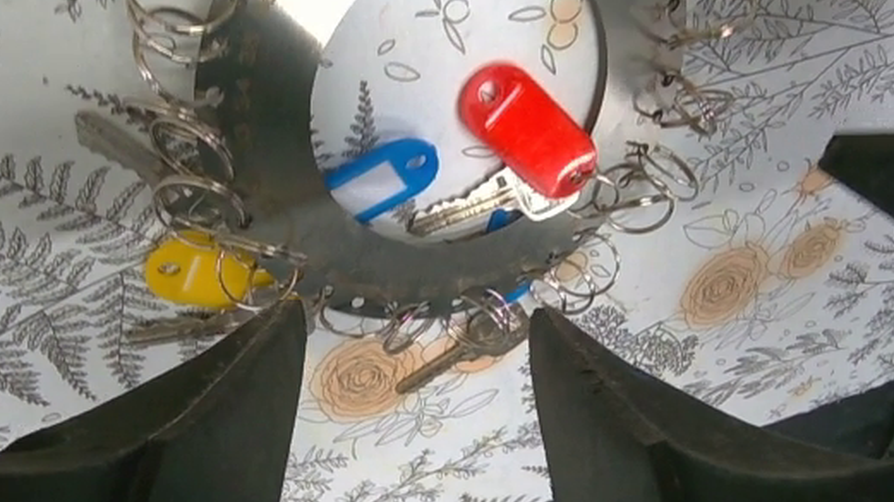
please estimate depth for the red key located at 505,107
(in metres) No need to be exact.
about 0.18 metres
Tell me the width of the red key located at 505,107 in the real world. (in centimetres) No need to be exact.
about 2 centimetres
